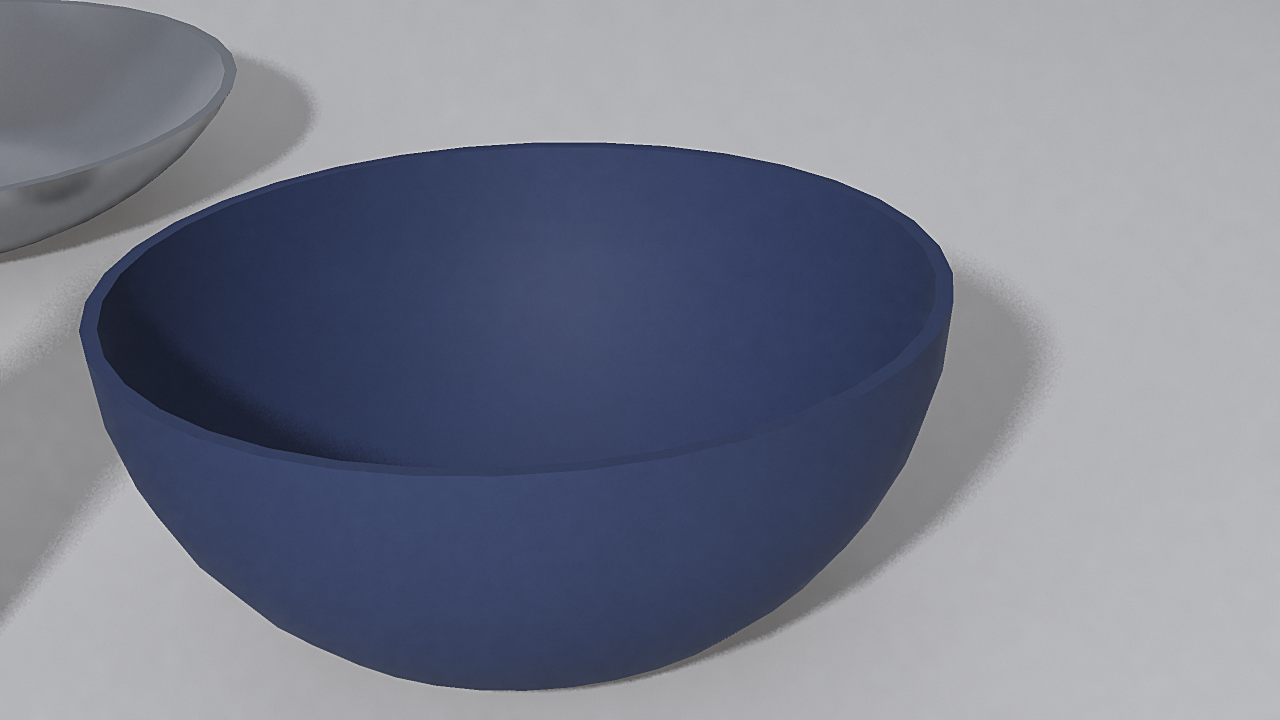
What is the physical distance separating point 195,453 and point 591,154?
14.2 cm

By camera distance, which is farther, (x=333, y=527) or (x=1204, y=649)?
(x=1204, y=649)

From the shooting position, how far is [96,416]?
63.2cm

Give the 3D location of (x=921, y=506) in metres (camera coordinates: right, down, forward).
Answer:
(0.054, 0.028, 0.579)

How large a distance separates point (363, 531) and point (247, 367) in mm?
112

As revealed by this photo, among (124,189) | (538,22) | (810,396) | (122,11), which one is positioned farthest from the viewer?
(538,22)

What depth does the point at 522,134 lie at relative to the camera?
30.94 inches

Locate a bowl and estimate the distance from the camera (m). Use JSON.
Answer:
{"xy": [515, 369], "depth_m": 0.593}

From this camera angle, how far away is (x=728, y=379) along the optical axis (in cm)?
58.1

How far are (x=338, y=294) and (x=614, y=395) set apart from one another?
5.7 centimetres

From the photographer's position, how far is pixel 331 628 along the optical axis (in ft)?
1.60

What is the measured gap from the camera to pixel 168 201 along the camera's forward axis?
0.75 metres

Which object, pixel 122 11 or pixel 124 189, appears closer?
pixel 124 189

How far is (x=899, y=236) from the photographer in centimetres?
54.7

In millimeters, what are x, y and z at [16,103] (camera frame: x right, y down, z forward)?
(-163, -67, 793)

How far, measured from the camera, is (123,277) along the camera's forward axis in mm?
539

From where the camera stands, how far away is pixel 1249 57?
82.2 cm

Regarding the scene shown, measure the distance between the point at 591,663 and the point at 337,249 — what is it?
128mm
